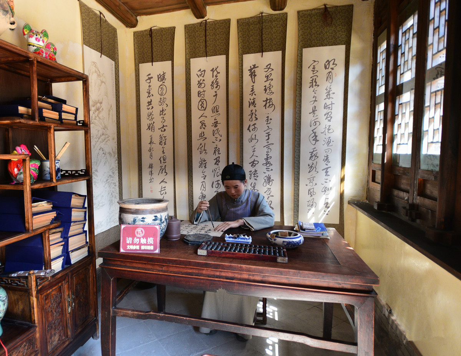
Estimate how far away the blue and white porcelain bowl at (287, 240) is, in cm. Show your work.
Endpoints: (266, 236), (303, 241)
Physical size ~ 24.3 cm
Size in pixels = sqrt((303 - 266)**2 + (241 - 236)**2) = 37 px
Focal length ~ 250 px
Distance = focal length * physical size / size in pixels = 250 * 24.3 / 37 = 164.2 cm
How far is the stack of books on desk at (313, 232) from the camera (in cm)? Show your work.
Endpoints: (294, 228), (327, 231)
Physical size ~ 25.0 cm
Size in pixels = sqrt((327 - 294)**2 + (231 - 228)**2) = 33 px
Distance = focal length * physical size / size in pixels = 250 * 25.0 / 33 = 189.4 cm
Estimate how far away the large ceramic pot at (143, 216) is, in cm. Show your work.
Endpoints: (119, 217), (168, 217)
Physical size ~ 31.2 cm
Size in pixels = 168 - 119 = 49 px
Distance = focal length * physical size / size in pixels = 250 * 31.2 / 49 = 159.2 cm
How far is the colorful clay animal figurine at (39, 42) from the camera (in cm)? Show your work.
Endpoints: (25, 23), (55, 61)
Physical size ~ 34.3 cm
Size in pixels = sqrt((55 - 25)**2 + (61 - 23)**2) = 48 px
Distance = focal length * physical size / size in pixels = 250 * 34.3 / 48 = 178.6 cm
